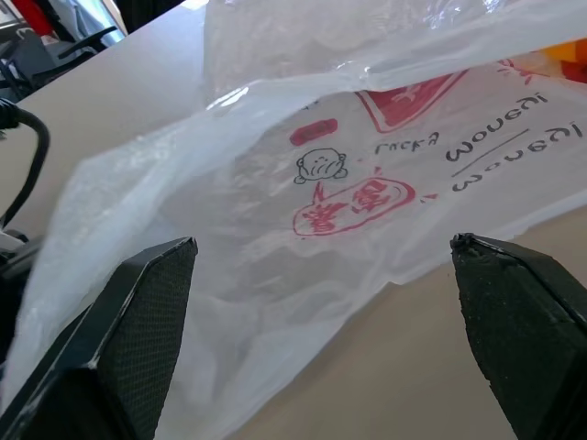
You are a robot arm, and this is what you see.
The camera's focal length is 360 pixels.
Estimate how far from the lens the spot at x=171, y=304 is. I need it in cm.
~8.3 centimetres
Given the spot at x=253, y=326 and the spot at x=476, y=346, return the one farther from the camera.
the spot at x=253, y=326
Please report the distance between the lens and the spot at x=150, y=251. I need it in cm.
~8.4 centimetres
Find the distance between the spot at x=424, y=153 and the camera. I need it in cm.
~19.1 centimetres
Between the spot at x=309, y=364 and the spot at x=392, y=147, which is nearer the lens?
the spot at x=309, y=364
If you stretched a string from the spot at x=171, y=304 straight to the spot at x=392, y=147, how long would it be (cm)?
~15.6 centimetres
